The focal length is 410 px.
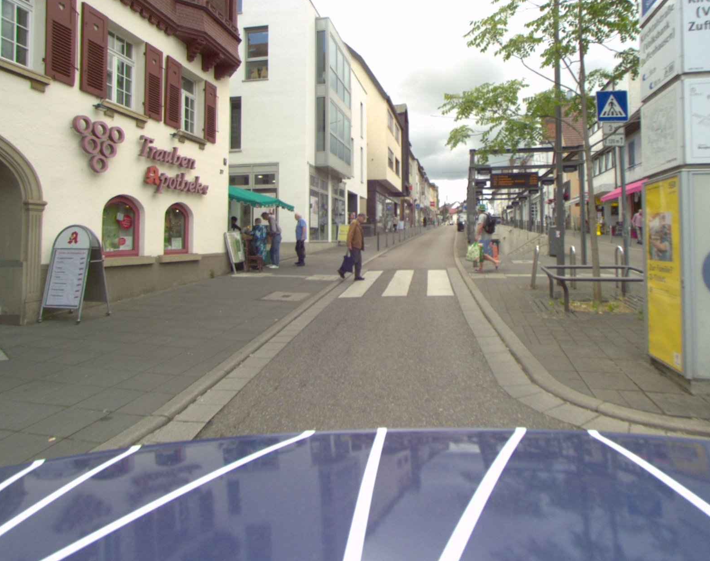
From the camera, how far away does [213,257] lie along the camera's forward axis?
36.2ft

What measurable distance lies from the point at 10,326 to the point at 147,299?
102 inches

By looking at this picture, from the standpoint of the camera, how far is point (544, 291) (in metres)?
7.82

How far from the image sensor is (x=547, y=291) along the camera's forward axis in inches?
306

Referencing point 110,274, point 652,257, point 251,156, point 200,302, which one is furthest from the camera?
point 251,156

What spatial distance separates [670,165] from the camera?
10.0ft

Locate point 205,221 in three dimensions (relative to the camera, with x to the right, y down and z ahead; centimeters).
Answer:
(-374, -153, 1057)

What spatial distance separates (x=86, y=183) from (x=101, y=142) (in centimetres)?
76

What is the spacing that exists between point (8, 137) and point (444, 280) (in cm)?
832

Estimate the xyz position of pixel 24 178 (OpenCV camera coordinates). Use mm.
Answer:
(-4784, -1508, 6173)

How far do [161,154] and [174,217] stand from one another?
1685mm

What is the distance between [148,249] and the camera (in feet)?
30.1

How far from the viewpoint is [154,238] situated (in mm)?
8881

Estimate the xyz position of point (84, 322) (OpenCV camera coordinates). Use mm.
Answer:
(-4338, 622, 7115)

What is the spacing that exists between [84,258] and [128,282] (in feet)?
6.47

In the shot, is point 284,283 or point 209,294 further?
point 284,283

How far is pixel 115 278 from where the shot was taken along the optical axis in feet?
26.2

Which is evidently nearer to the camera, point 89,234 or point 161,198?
point 89,234

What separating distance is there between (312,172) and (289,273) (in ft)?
21.6

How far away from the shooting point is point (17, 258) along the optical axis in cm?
630

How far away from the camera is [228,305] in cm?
828

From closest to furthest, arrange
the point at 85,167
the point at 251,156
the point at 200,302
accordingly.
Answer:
the point at 85,167 → the point at 200,302 → the point at 251,156
